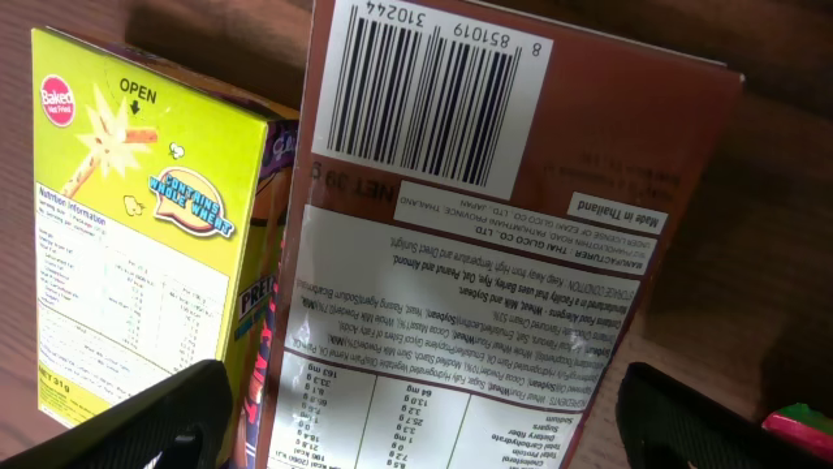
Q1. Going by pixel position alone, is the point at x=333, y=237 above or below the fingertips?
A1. above

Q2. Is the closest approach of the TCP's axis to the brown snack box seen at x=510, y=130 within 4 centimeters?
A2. no

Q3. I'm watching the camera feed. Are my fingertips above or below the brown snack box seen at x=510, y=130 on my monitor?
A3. below

